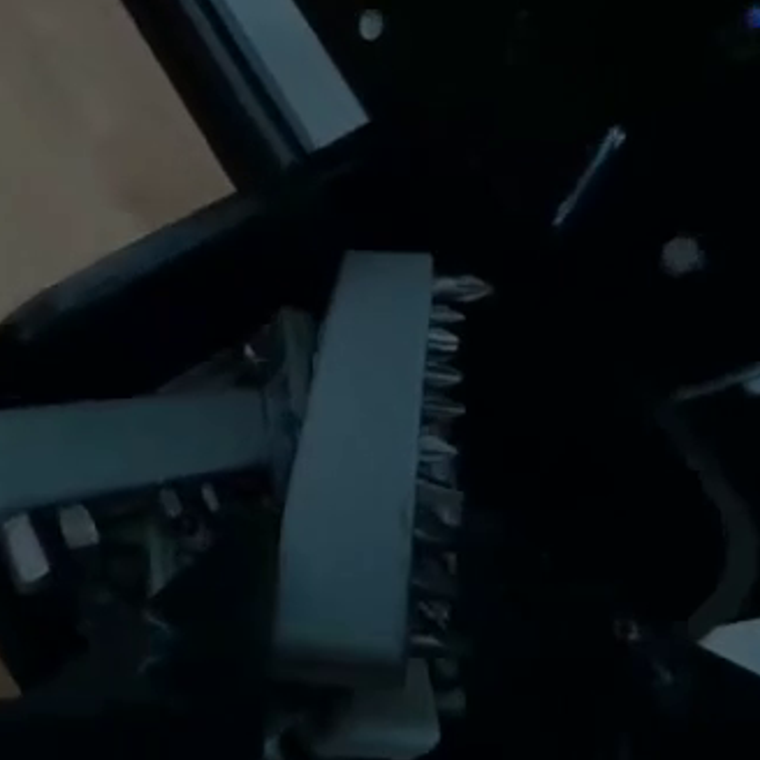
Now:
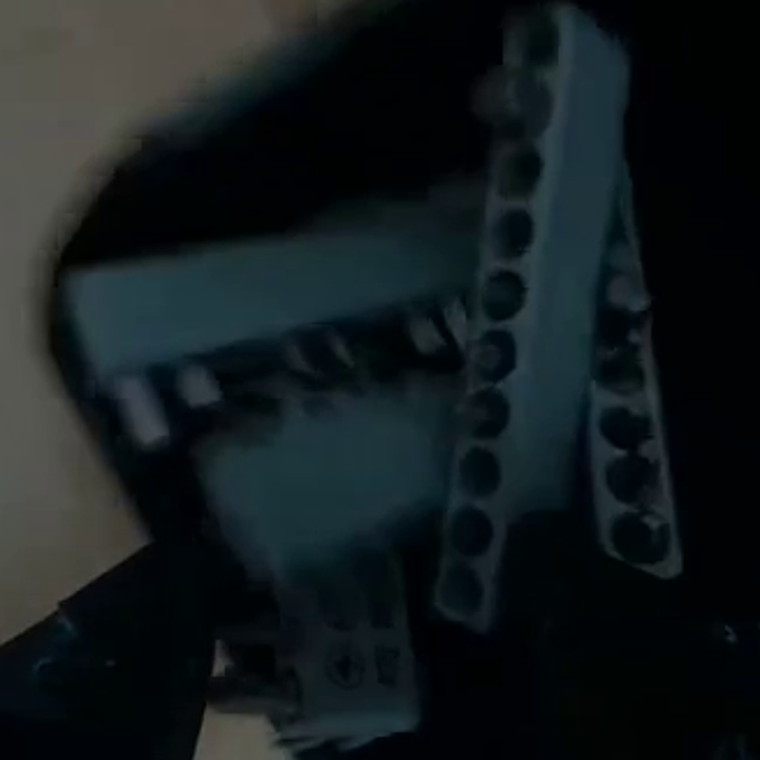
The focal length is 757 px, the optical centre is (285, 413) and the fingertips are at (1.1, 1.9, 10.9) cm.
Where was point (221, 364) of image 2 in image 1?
[97, 510]
